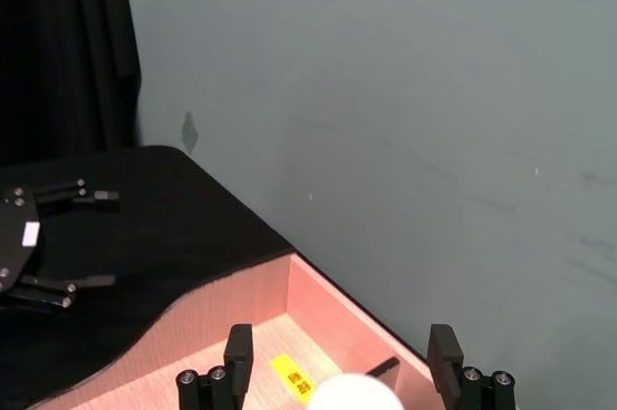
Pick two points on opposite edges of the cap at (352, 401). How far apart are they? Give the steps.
Physical span ≈ 3.2 cm
Endpoints: (309, 400), (401, 403)
Span in pixels = √((401 - 309)² + (403 - 400)²) = 92 px
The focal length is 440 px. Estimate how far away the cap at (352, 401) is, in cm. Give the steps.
Distance = focal length × physical span / span in pixels = 440 × 3.2 / 92 = 15.3 cm
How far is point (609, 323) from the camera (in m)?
0.288
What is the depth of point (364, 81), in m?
0.411
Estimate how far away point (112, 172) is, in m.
0.697
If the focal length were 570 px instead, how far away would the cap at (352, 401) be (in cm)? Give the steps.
Distance = focal length × physical span / span in pixels = 570 × 3.2 / 92 = 19.8 cm
